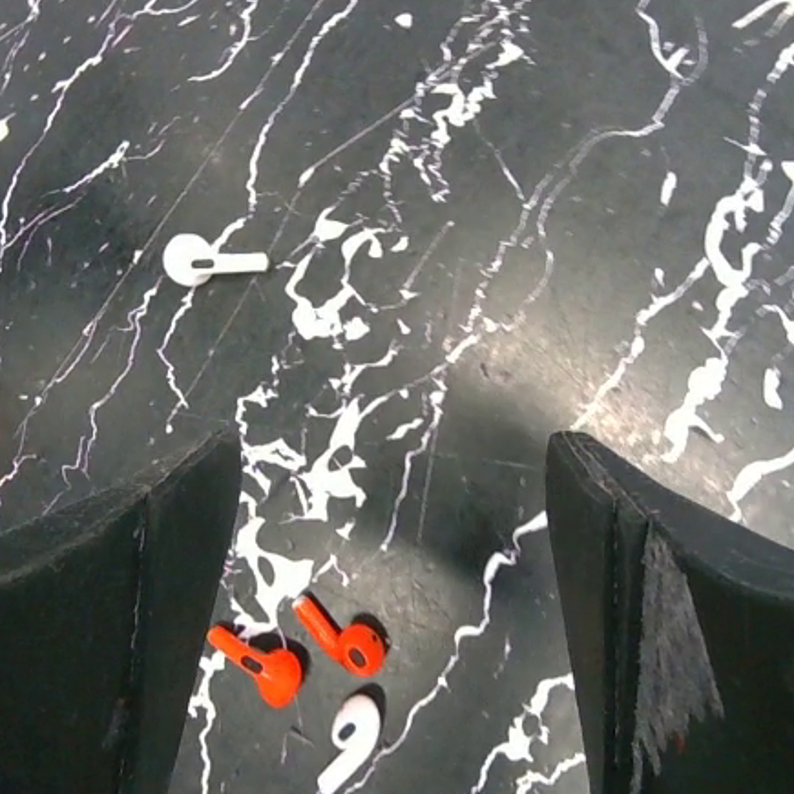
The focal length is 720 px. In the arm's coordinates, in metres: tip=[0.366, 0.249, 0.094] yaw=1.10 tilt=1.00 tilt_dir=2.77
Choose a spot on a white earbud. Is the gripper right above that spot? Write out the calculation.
White earbud: pixel (358, 720)
Where the gripper would land: (433, 443)
Gap right in the picture: about -0.022 m
Gap up in the picture: about -0.083 m
Picture right, in the arm's axes = (cos(yaw), sin(yaw)) = (cos(1.10), sin(1.10)) = (0.454, 0.891)
Picture up, in the arm's axes = (-sin(yaw), cos(yaw)) = (-0.891, 0.454)
Move = gap right * picture right + gap up * picture up = -0.022 * (0.454, 0.891) + (-0.083) * (-0.891, 0.454) = (0.064, -0.057) m
Target = tip + move = (0.366, 0.249) + (0.064, -0.057) = (0.430, 0.192) m
Length of the move = sqrt(0.064^2 + (-0.057)^2) = 0.086 m
Lined up (within 0.02 m)? 0.086 >= 0.02, so no
